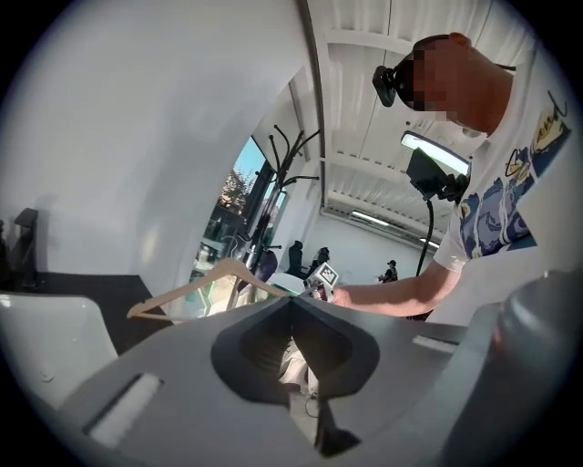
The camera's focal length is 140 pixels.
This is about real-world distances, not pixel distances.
### Please estimate how far pixel (195, 168) lies from pixel (331, 186).
11.5ft

### how far between pixel (311, 245) and pixel (416, 227)
10.4ft

### How far from the camera would you say pixel (195, 168) is?
1.6ft

### Depth estimate for pixel (332, 110), please.
4.3ft

### Estimate the true distance between pixel (327, 180) and pixel (332, 110).
5.6ft

### Is pixel (364, 171) or is pixel (416, 227) the farther one from the camera?
pixel (416, 227)

### Is it pixel (327, 180) or pixel (331, 186) that's farther from the camera?
pixel (331, 186)

### Let me know whether pixel (311, 245) is farther from the camera than 8ft. (Y/N)
Y

